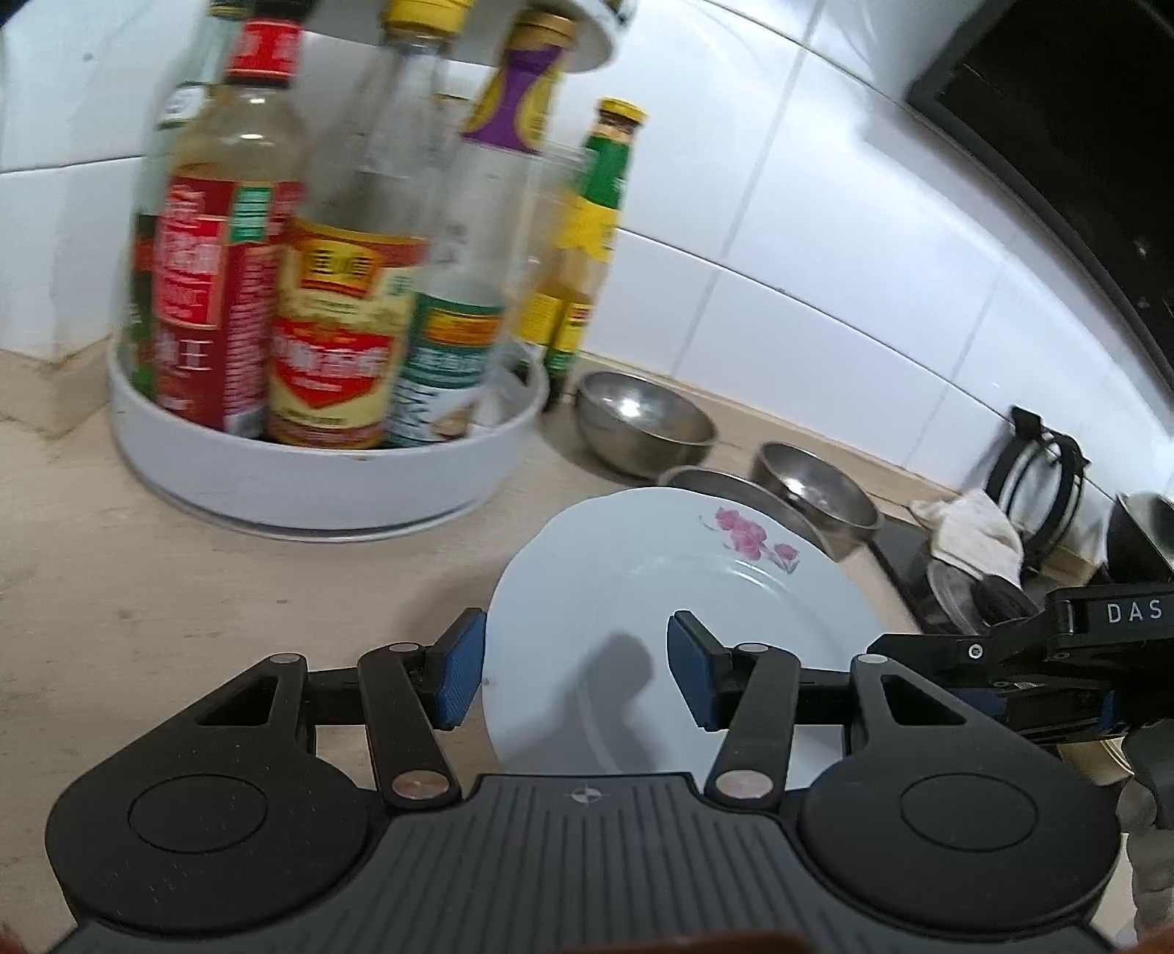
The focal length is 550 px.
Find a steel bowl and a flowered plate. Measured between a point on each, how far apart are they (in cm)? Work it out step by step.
Steel bowl: pixel (621, 428), depth: about 37.0 cm
Flowered plate: pixel (580, 693), depth: about 14.4 cm
Difference across the image: about 10.1 cm
Depth difference = 37.0 - 14.4 = 22.6 cm
Distance = sqrt(difference across the image^2 + depth difference^2) = sqrt(10.1^2 + 22.6^2) = 24.8 cm
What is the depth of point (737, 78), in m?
0.373
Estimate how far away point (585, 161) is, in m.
0.355
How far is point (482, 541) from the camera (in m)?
0.296
